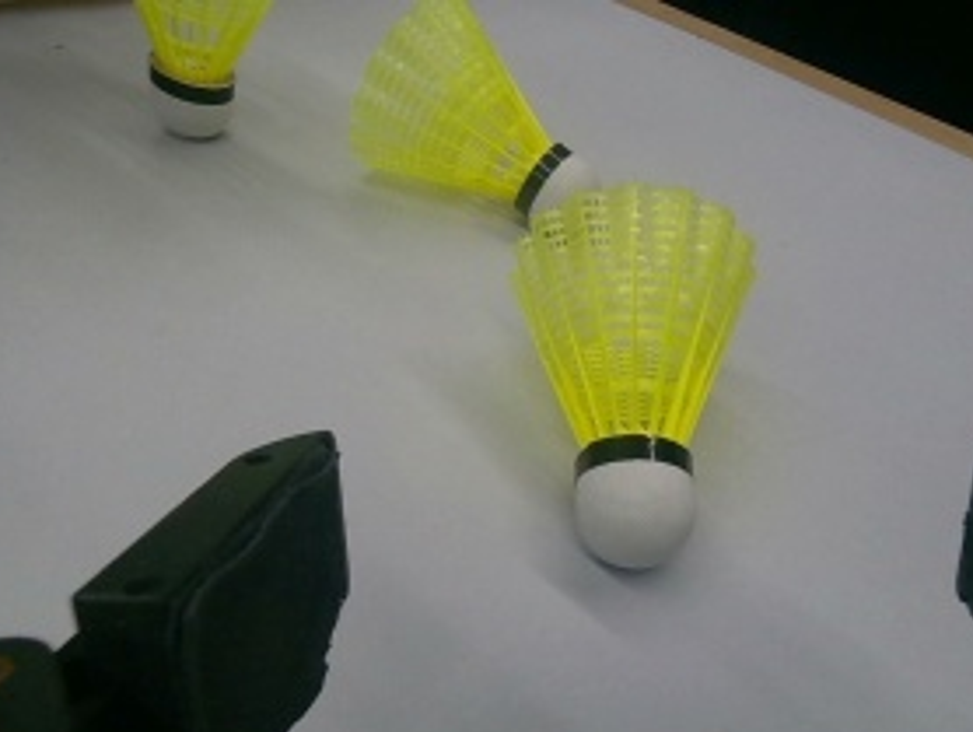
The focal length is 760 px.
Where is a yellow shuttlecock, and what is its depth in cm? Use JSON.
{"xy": [631, 281], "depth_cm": 17.1}
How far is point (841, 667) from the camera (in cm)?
16.2
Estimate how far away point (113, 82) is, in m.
0.29
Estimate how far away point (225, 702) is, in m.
0.06
